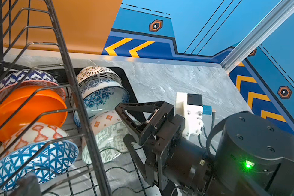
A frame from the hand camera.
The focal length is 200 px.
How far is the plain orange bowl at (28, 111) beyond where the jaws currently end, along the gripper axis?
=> The plain orange bowl at (28, 111) is 18.7 cm ahead.
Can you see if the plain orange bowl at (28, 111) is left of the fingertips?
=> Yes.
